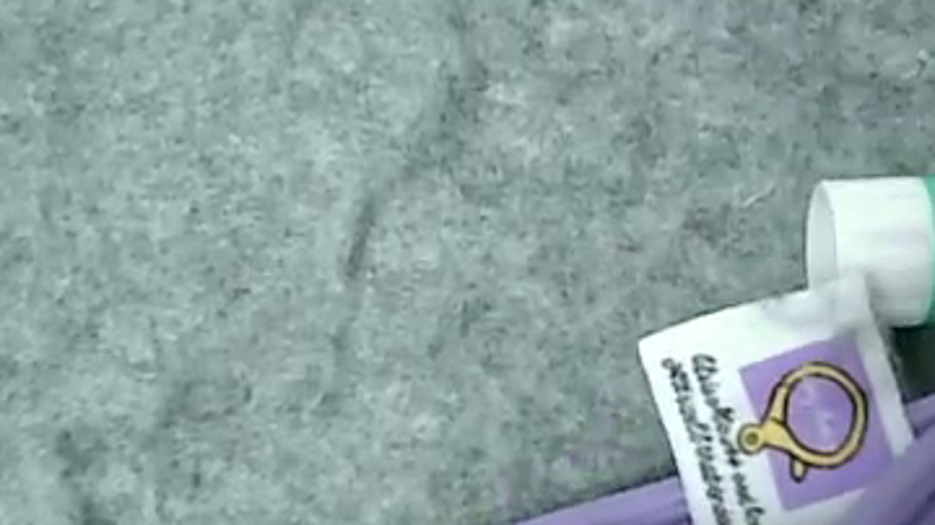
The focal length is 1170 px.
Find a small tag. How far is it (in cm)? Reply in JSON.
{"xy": [777, 398], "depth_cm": 14.6}
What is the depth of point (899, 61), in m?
0.176
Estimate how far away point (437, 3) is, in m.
0.181
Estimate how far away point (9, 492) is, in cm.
16.2
